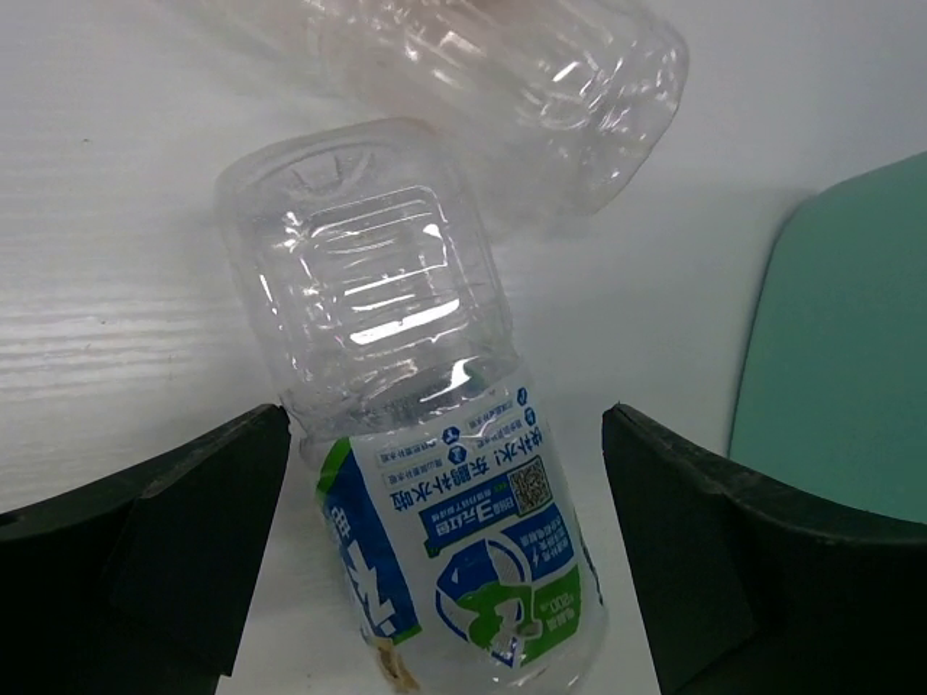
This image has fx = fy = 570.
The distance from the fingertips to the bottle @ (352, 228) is 2.7 inches.
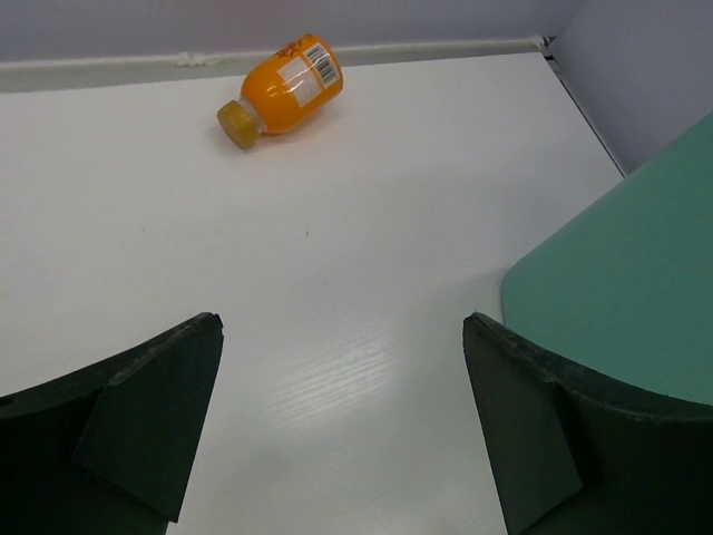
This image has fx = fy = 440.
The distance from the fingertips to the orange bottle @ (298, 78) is 12.3 inches.
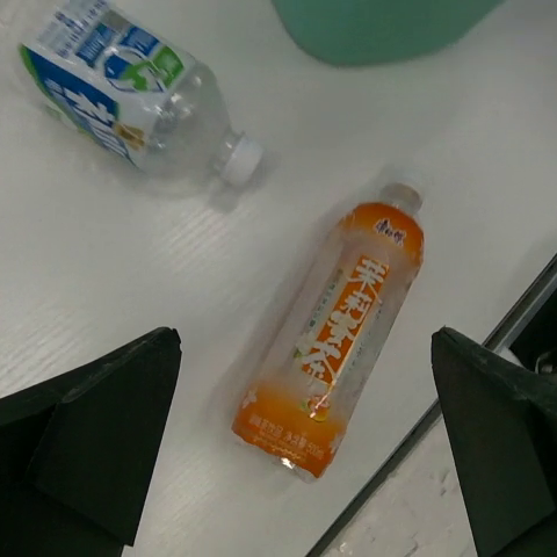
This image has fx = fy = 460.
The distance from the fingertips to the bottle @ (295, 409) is 4.4 inches.
